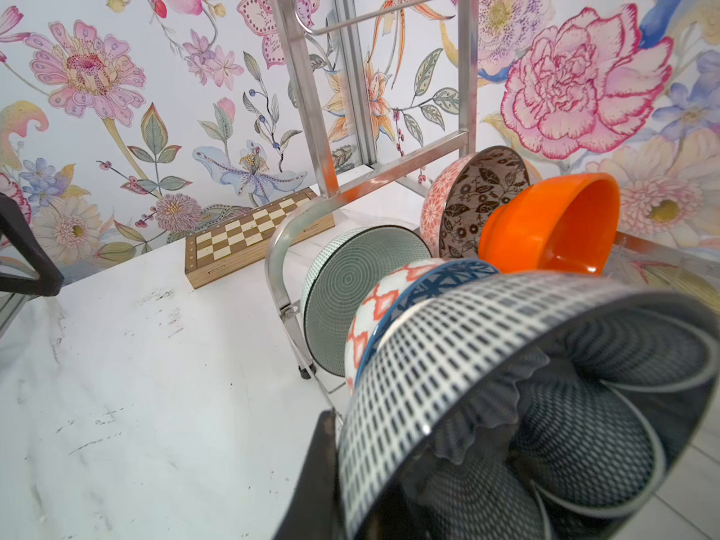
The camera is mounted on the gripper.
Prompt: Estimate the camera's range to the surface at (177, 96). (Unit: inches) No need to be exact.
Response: approx. 21 inches

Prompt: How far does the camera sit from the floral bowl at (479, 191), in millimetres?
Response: approx. 305 millimetres

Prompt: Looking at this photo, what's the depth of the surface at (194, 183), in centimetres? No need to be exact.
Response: approx. 62 centimetres

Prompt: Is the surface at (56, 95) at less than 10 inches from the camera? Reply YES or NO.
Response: NO

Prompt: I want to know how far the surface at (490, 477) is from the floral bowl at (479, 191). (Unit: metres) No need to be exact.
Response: approx. 0.24 metres

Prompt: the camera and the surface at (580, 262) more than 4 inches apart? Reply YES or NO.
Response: YES

